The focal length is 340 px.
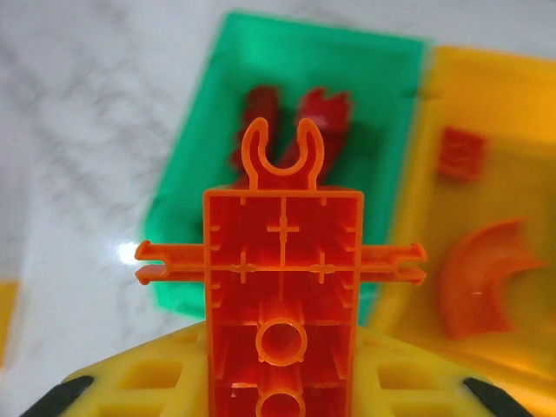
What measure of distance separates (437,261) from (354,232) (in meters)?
0.184

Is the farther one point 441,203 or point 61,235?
point 61,235

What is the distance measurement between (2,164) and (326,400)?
1.109 feet

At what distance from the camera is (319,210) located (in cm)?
6.9

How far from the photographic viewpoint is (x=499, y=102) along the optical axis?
19.6 cm

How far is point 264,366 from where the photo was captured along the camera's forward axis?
7.0cm

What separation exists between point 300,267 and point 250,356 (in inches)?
0.90

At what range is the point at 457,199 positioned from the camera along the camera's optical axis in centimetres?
23.5

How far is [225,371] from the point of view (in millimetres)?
66

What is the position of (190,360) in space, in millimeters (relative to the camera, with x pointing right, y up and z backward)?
(-18, -30, -69)

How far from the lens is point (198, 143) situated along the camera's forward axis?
189 millimetres

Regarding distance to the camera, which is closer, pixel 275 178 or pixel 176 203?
pixel 275 178

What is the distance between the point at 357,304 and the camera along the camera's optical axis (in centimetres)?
6.8

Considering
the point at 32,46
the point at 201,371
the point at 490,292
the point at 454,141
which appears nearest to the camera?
the point at 201,371

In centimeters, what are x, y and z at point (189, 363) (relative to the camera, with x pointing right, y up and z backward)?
(-1.8, -3.1, -6.9)

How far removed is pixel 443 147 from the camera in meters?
0.228
